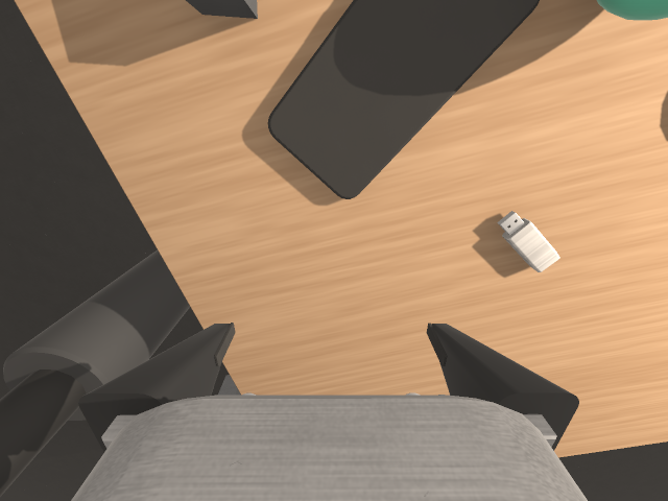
the surface at (100, 10) depth (millimetres) ... 149
the phone at (385, 81) range from camera (millimetres) ... 156
nearer item, the surface at (364, 359) vs the surface at (530, 30) ... surface at (530, 30)
straight-line distance the phone at (385, 81) to the USB stick at (528, 241) (millimetres) ... 145
